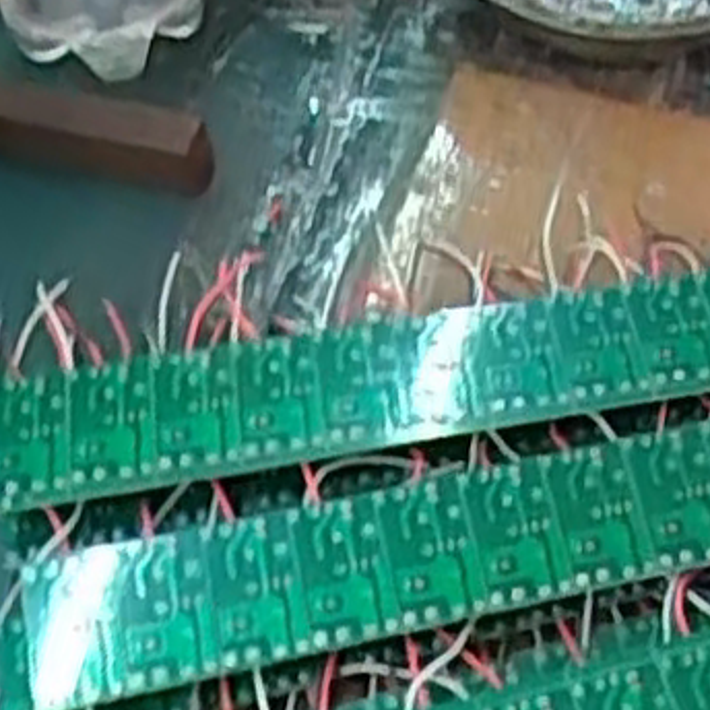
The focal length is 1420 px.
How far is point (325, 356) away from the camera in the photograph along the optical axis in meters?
0.364

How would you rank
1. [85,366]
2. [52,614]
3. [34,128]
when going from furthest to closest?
[34,128] → [85,366] → [52,614]

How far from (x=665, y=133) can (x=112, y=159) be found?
171mm

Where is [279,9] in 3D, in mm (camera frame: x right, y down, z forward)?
(-25, -117, 487)

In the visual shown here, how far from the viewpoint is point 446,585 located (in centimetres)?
32.9

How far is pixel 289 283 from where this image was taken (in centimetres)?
42.3

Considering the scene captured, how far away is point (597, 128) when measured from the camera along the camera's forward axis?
44.2 centimetres

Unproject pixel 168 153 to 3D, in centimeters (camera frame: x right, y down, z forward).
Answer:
(-5.5, -6.0, 43.0)

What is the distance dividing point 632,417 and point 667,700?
78 millimetres

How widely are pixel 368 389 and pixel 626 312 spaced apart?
70 millimetres

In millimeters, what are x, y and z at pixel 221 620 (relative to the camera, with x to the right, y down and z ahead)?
(-30, 60, 328)

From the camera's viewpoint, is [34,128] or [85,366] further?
[34,128]

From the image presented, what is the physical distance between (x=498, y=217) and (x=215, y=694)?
16.7 centimetres

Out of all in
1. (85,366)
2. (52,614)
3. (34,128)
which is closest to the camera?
(52,614)

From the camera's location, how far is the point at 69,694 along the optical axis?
32.2 centimetres

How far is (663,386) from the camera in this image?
350 millimetres

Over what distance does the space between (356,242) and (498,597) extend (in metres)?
0.137

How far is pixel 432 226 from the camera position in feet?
1.386

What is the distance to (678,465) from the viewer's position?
341 millimetres

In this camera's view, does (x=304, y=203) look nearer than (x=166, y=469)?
No

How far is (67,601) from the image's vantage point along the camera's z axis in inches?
13.05

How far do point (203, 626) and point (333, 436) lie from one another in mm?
55

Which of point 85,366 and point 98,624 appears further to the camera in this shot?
point 85,366
